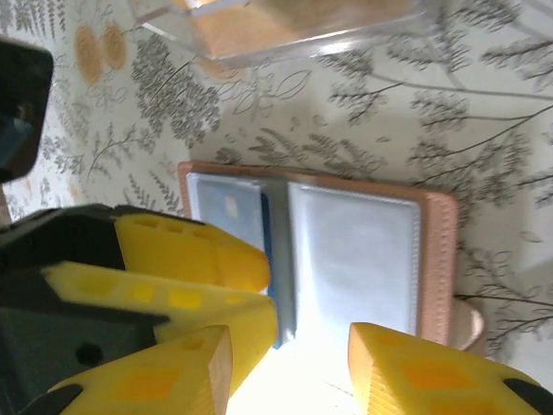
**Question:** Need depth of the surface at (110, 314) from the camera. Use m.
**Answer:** 0.088 meters

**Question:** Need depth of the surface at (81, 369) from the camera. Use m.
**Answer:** 0.087 meters

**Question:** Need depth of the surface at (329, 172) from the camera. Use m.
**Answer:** 0.160 meters

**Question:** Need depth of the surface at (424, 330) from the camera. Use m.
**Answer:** 0.138 meters

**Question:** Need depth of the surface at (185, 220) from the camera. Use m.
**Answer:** 0.165 meters

